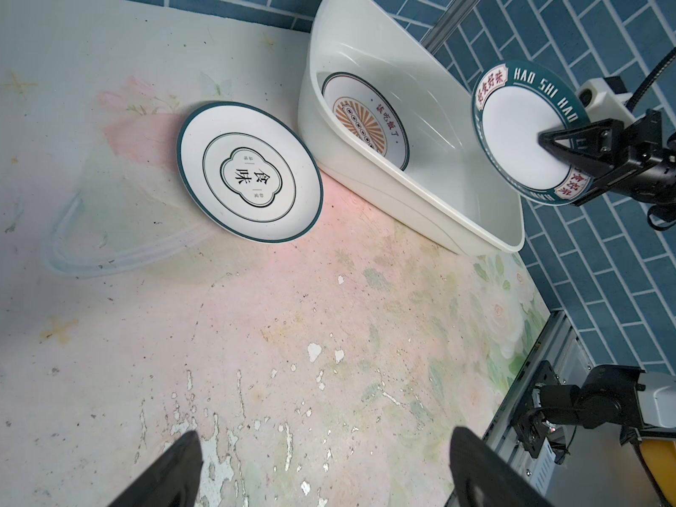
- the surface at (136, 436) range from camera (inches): 8.5
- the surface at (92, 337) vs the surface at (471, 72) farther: surface at (471, 72)
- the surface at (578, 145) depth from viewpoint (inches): 14.4
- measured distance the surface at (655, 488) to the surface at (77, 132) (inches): 49.8
